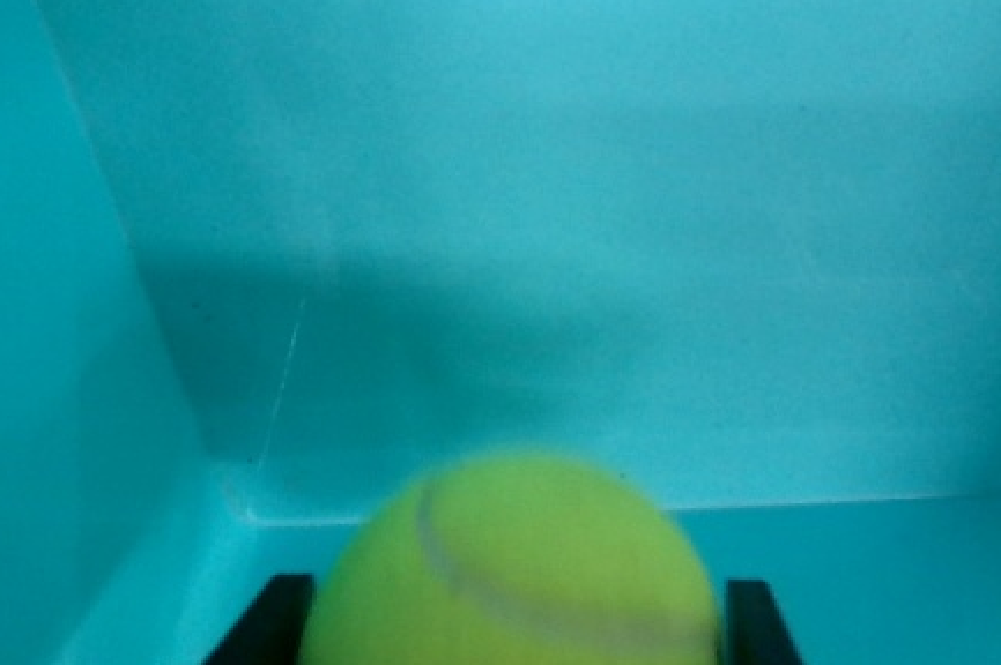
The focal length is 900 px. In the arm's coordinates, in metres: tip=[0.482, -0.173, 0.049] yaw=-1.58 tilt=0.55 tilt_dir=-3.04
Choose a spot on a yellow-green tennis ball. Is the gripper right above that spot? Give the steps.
Yellow-green tennis ball: at (512, 654)
Where the gripper would land: (518, 410)
Error right in the picture ≈ -0.001 m
Error up in the picture ≈ 0.035 m, after correcting for the viewing angle (in raw pixels, the point is below the landing spot)
Picture right, in the arm's axes = (cos(yaw), sin(yaw)) = (cos(-1.58), sin(-1.58)) = (-0.009, -1.000)
Picture up, in the arm's axes = (-sin(yaw), cos(yaw)) = (1.000, -0.009)
Move = error right × picture right + error up × picture up = -0.001 × (-0.009, -1.000) + 0.035 × (1.000, -0.009) = (0.035, 0.001) m
New position = tip + move = (0.482, -0.173) + (0.035, 0.001) = (0.517, -0.172) m
Length of the move = √(0.035² + 0.001²) = 0.035 m
Lined up (within 0.02 m)? 0.035 ≥ 0.02, so no
